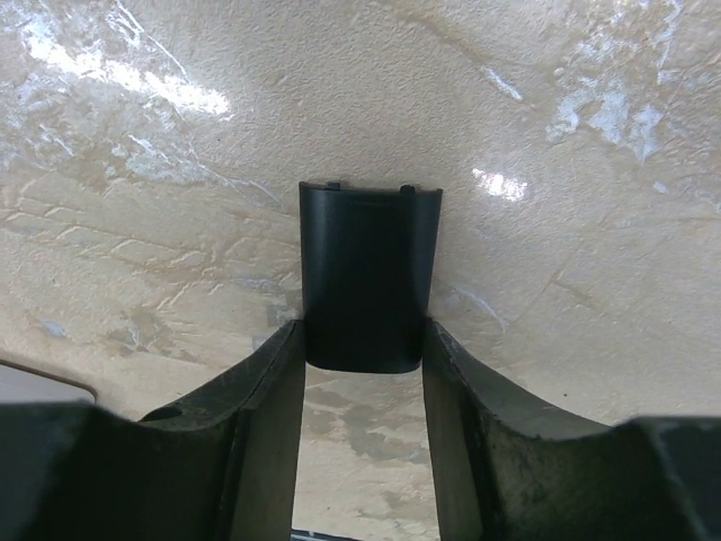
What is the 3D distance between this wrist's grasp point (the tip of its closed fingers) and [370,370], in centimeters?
1.3

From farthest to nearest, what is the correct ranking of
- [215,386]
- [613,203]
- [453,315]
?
[453,315] > [613,203] > [215,386]

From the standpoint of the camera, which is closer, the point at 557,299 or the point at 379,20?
the point at 379,20

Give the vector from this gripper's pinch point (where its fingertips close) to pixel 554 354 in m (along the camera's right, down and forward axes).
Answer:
(0.066, 0.009, 0.005)

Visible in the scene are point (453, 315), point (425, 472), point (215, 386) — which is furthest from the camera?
point (425, 472)

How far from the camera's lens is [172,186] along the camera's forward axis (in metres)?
0.125

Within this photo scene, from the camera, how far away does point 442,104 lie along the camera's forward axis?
110 mm

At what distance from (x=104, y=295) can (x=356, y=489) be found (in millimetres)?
137

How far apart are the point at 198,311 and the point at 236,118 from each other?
0.222 ft

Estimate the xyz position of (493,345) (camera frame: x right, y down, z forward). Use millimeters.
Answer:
(43, 24, 153)

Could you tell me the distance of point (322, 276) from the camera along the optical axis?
131 mm

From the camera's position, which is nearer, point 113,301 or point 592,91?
point 592,91

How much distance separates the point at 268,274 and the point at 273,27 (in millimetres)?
69

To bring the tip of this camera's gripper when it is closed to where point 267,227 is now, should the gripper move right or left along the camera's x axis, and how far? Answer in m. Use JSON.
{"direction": "left", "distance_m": 0.029}

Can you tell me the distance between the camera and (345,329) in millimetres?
140

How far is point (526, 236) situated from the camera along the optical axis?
5.11 inches

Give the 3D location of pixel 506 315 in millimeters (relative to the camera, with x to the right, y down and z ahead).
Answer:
(45, 12, 146)

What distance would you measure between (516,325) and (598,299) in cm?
2.7

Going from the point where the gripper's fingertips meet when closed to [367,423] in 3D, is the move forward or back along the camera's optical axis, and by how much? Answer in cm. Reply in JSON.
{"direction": "forward", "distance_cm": 2.9}

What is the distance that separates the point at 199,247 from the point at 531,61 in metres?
0.105

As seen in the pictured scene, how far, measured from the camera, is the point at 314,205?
0.399 ft

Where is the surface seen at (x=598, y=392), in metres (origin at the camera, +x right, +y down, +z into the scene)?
(0.086, 0.043, 0.164)

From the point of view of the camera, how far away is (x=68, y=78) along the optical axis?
0.111 m

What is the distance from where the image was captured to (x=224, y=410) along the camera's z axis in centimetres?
7.6

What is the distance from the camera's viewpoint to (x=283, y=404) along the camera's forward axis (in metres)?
0.116

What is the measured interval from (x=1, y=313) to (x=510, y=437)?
175mm

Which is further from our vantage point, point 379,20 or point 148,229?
point 148,229
